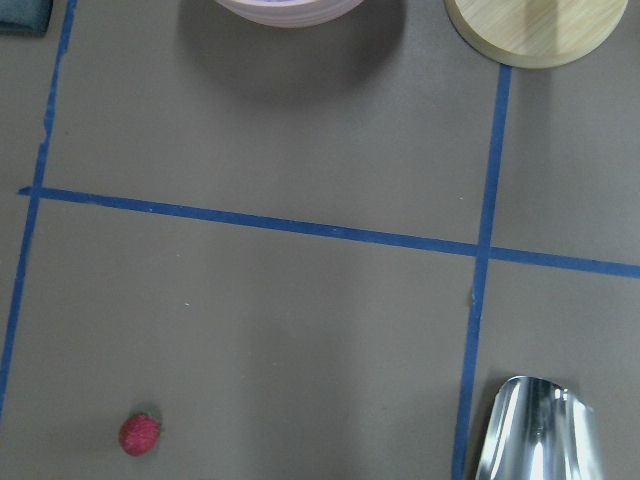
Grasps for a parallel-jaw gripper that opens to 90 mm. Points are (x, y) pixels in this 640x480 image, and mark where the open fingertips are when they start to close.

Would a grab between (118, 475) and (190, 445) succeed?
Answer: No

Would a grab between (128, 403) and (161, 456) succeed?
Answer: Yes

